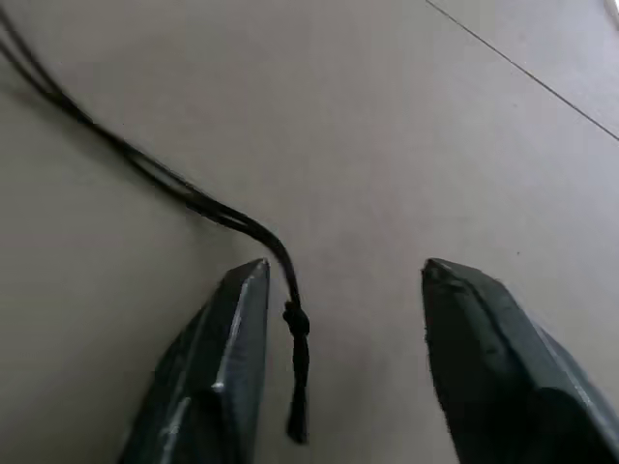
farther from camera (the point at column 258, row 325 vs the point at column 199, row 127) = The point at column 199, row 127.
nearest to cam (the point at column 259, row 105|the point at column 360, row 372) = The point at column 360, row 372.
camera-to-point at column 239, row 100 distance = 13.5 cm.
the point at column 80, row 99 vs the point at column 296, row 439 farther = The point at column 80, row 99.
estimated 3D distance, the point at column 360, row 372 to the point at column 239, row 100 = 9.8 cm.
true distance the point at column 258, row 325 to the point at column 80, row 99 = 8.6 cm.
